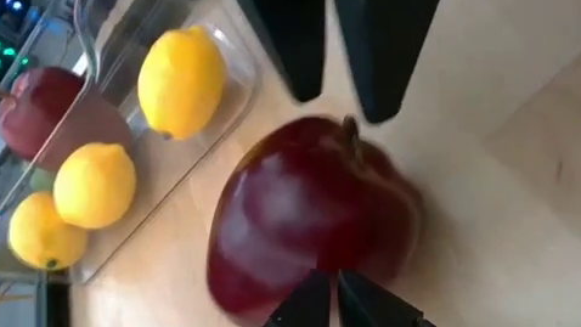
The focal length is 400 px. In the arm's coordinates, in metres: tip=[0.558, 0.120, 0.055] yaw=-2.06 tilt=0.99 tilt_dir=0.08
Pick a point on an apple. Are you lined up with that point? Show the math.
Apple: at (312, 221)
Where the gripper would land, going straight down: (421, 315)
Error right in the picture ≈ -0.004 m
Error up in the picture ≈ 0.020 m
Picture right, in the arm's axes = (cos(yaw), sin(yaw)) = (cos(-2.06), sin(-2.06)) = (-0.470, -0.883)
Picture up, in the arm's axes = (-sin(yaw), cos(yaw)) = (0.883, -0.470)
Move = error right * picture right + error up * picture up = -0.004 * (-0.470, -0.883) + 0.020 * (0.883, -0.470) = (0.020, -0.006) m
Goal = tip + move = (0.558, 0.120) + (0.020, -0.006) = (0.578, 0.114) m
Length of the move = sqrt(0.020^2 + (-0.006)^2) = 0.021 m
Lined up (within 0.02 m)? 0.021 >= 0.02, so no
